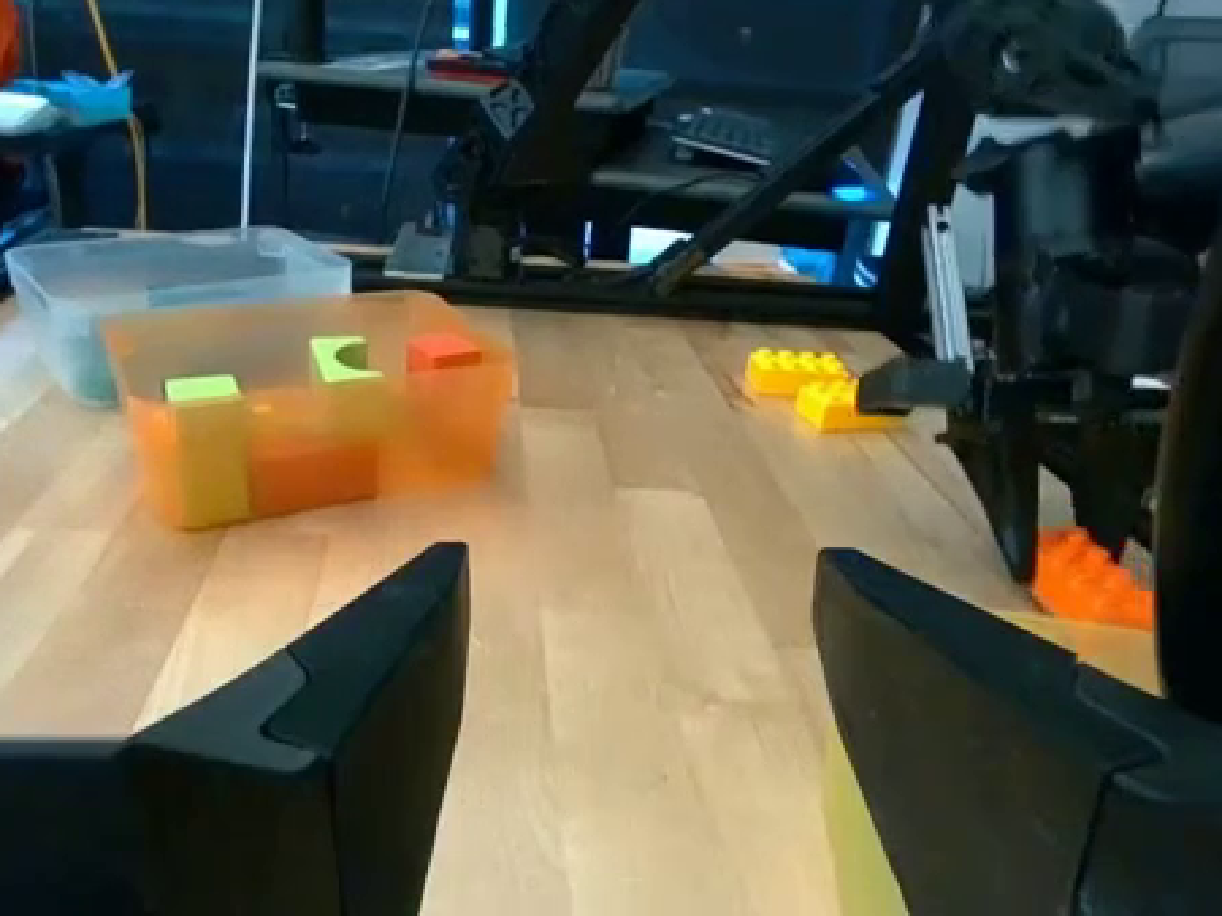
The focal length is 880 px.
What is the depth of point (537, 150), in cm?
68.0
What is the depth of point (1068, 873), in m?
0.062
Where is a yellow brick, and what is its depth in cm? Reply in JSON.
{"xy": [778, 369], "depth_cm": 60.6}
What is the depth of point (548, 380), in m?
0.605
